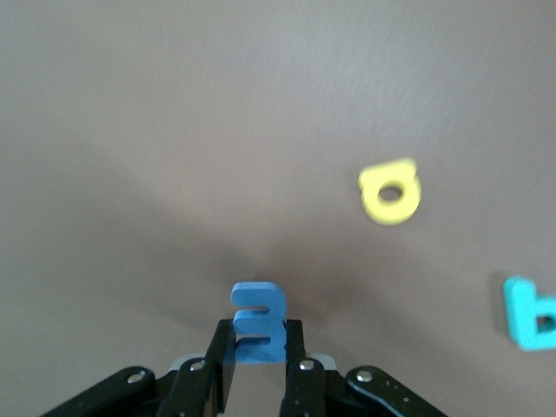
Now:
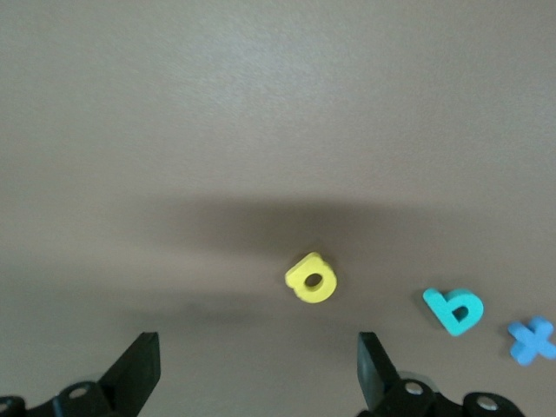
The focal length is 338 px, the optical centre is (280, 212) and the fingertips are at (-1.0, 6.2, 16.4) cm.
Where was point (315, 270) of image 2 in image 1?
[401, 179]
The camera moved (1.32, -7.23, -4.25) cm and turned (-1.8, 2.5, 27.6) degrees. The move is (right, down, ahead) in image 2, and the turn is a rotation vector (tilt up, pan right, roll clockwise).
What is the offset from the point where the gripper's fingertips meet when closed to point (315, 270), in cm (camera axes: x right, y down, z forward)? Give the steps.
Same point in image 1: (401, 179)
Lens distortion: small
With the camera's turn undone = (401, 179) rotated by (1.8, -2.5, -27.6) degrees = (355, 121)
Shift in y = 121 - 270 = -149 px
Pixels from centre = 121 - 212 = -91 px
Depth = (focal length * move down - pixels from centre * move ahead) / shift = (338 * (-7.23) - (-91) * (-4.25)) / (-149) = (-2443.74 - 386.75) / (-149) = -2830.49 / (-149) = 19.0 cm
Right of the camera = (x - centre x) * depth / focal length = (315 - 280) * 19.0 / 338 = 2.0 cm
Down from the camera = (y - centre y) * depth / focal length = (270 - 212) * 19.0 / 338 = 3.3 cm
Offset = (right, down, depth) - fingertips = (2.0, 3.3, 19.0) - (-1.0, 6.2, 16.4) = (3.0, -2.9, 2.6) cm
Is that point where the fingertips would close? no
